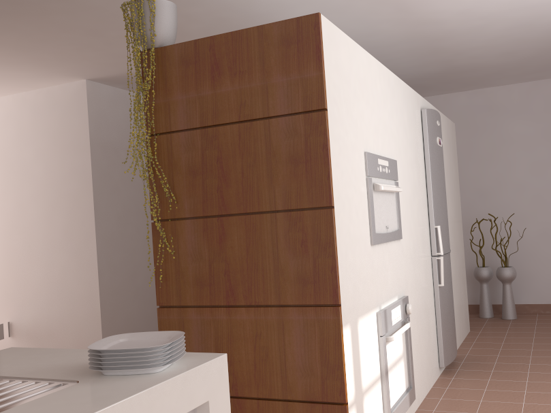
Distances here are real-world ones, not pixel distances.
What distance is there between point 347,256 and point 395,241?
852 millimetres

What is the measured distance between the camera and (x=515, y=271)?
6.19m

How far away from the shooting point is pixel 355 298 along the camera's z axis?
2.64m

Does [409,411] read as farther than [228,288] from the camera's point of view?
Yes

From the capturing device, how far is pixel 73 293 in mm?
5270

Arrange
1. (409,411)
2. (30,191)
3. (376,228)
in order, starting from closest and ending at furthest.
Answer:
1. (376,228)
2. (409,411)
3. (30,191)

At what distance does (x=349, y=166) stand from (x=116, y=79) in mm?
3248

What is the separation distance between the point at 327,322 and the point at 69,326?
139 inches

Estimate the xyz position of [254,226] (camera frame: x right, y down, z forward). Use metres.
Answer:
(-0.09, 0.09, 2.60)

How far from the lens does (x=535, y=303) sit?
646cm

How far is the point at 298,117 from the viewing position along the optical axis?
251 cm

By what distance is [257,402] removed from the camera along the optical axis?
2.59 meters

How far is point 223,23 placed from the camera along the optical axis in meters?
4.02

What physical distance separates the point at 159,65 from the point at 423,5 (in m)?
1.97

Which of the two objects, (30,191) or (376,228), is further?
(30,191)

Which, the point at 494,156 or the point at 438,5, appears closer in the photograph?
the point at 438,5

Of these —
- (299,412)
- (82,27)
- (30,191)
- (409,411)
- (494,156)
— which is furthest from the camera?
(494,156)

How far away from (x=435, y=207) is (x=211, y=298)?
218 centimetres

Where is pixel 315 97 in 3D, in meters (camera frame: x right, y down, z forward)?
(0.16, -0.45, 2.48)

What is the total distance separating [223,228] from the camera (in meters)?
2.67

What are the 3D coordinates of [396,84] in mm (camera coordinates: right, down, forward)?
(736, -743, 3663)

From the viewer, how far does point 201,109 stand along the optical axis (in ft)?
8.90

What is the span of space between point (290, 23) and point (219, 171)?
2.30ft
